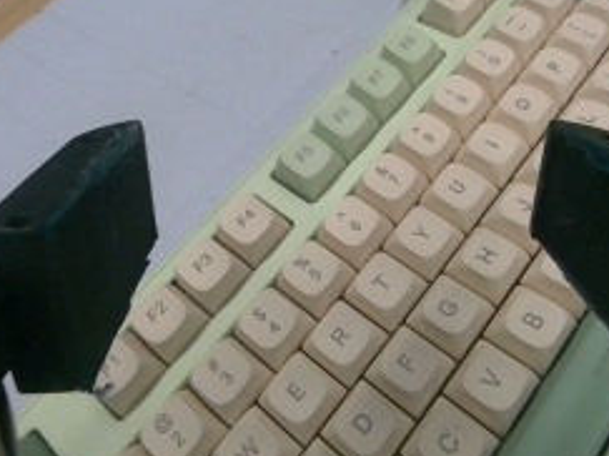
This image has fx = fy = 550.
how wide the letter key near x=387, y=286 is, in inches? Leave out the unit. 0.7
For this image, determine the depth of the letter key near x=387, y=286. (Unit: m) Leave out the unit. 0.153
